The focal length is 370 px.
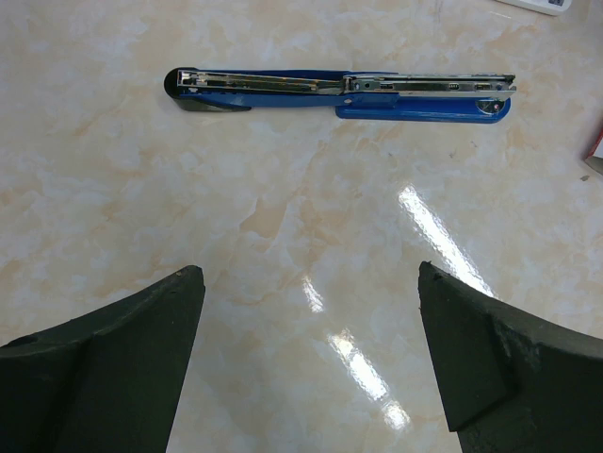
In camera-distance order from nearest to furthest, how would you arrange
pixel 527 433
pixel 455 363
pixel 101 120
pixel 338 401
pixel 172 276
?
pixel 527 433 < pixel 455 363 < pixel 172 276 < pixel 338 401 < pixel 101 120

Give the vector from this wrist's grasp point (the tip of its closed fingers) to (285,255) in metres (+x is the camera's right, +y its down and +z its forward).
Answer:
(-0.017, 0.003, 0.147)

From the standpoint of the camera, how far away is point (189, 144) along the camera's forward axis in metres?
0.30

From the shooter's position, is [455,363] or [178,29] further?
[178,29]

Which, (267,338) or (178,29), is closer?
(267,338)

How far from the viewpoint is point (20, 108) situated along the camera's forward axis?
30.1cm

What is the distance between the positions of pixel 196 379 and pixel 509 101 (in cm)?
34.8

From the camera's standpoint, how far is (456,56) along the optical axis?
0.33 m

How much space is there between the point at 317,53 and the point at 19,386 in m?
0.33

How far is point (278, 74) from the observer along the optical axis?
29.2cm

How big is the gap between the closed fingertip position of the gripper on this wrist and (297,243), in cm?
14.9

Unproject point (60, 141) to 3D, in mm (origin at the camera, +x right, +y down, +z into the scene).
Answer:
(-202, -71, 299)

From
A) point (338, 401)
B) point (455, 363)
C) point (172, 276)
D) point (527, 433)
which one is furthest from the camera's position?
point (338, 401)

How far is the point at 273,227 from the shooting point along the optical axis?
0.981ft

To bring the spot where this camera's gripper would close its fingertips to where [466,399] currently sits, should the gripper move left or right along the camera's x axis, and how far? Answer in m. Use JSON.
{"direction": "right", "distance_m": 0.043}

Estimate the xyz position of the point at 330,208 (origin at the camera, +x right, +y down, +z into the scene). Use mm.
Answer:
(20, -16, 304)

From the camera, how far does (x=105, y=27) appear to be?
12.43 inches

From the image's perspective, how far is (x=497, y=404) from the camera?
84 mm

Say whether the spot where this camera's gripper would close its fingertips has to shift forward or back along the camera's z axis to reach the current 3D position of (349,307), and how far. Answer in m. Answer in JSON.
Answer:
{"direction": "forward", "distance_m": 0.144}

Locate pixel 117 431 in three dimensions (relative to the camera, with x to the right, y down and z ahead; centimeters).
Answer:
(-4.4, 4.8, 8.5)

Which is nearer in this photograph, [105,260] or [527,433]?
[527,433]

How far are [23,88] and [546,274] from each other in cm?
46.5

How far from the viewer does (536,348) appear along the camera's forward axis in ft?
0.23

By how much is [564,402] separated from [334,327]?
235 mm

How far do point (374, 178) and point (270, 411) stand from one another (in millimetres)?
202

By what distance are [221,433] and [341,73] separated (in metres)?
0.29

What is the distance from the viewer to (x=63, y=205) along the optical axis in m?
0.29
